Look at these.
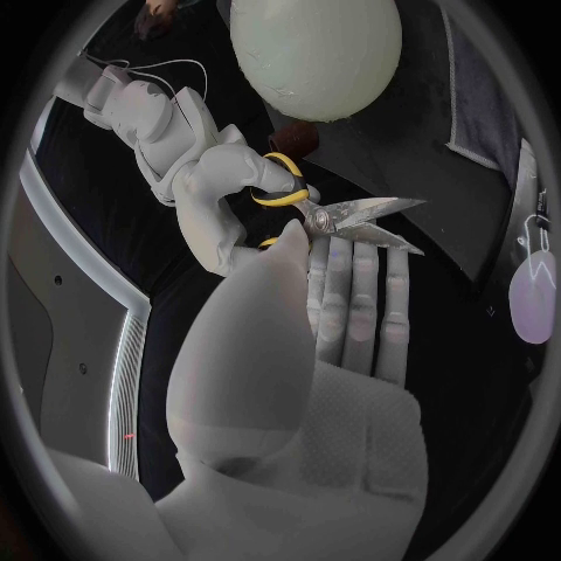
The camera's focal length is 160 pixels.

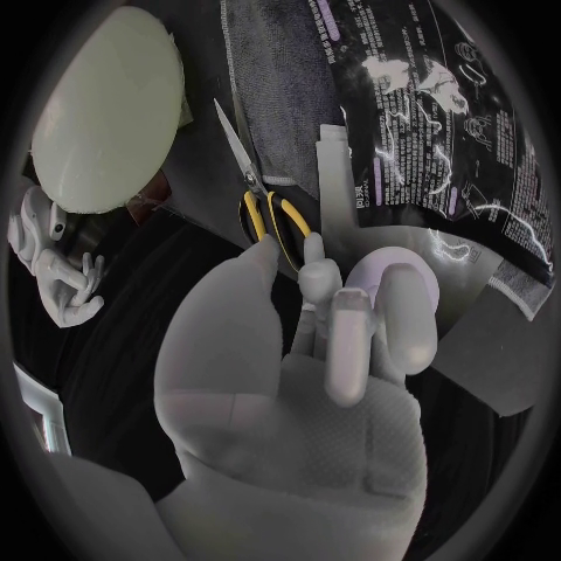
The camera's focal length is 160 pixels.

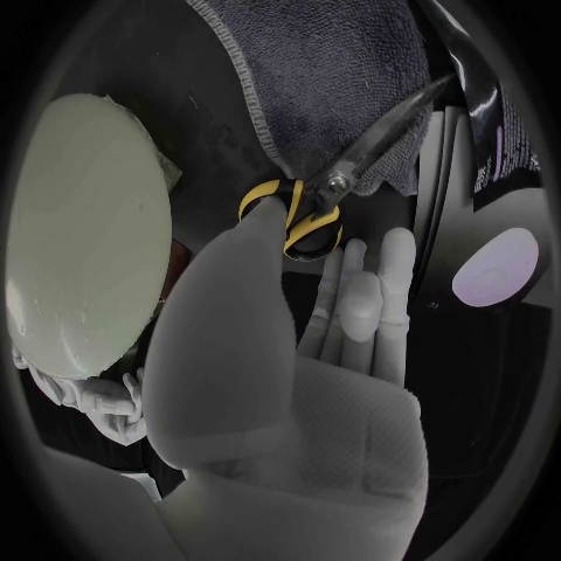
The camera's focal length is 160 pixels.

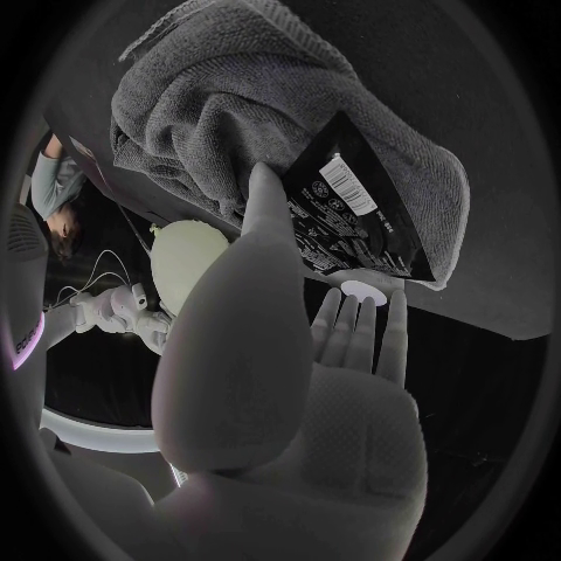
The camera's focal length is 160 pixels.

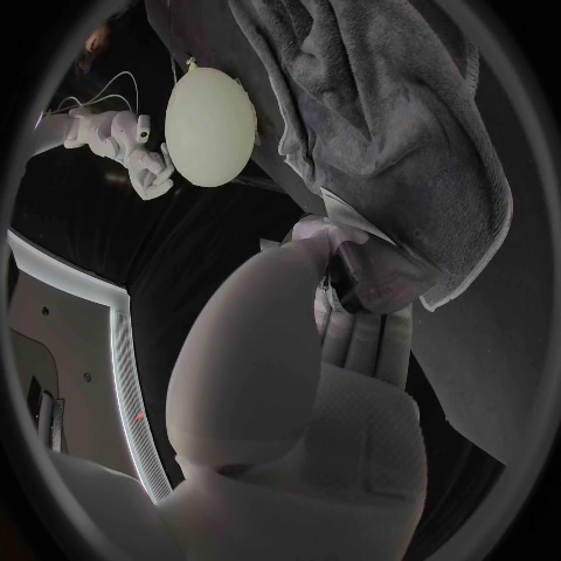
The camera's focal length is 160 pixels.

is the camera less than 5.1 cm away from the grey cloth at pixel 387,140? No.
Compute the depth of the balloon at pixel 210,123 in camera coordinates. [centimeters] 16.7
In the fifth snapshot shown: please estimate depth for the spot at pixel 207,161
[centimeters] 20.0
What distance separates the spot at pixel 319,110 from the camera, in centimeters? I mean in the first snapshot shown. 11.5
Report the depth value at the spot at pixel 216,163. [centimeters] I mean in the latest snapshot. 20.8
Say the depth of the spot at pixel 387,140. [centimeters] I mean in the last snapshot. 7.2
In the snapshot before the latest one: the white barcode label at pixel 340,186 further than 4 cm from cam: Yes.
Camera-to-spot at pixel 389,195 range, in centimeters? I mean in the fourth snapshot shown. 6.6
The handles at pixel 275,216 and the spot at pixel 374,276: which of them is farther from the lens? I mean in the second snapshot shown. handles at pixel 275,216
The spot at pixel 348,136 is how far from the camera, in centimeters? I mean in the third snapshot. 5.7
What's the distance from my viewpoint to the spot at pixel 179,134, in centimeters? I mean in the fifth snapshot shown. 16.0
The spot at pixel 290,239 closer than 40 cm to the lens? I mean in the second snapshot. Yes.
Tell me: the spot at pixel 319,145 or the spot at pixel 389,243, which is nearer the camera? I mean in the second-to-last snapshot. spot at pixel 319,145
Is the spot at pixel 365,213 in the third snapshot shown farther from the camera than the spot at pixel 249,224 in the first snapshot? No.
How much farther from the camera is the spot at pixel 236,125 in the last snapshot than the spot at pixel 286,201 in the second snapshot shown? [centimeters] 4.6
